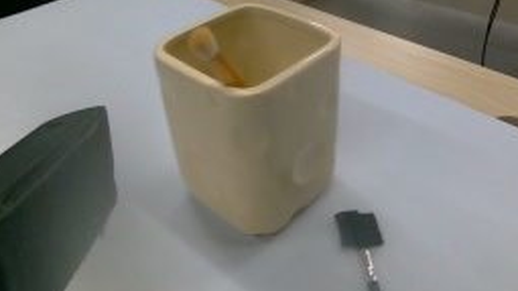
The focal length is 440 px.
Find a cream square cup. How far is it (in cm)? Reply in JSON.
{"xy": [252, 131], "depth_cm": 21.4}
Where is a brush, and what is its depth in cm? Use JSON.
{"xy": [202, 37], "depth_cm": 17.9}
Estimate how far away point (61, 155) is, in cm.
7.3
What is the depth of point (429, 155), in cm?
32.0
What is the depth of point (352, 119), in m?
0.357
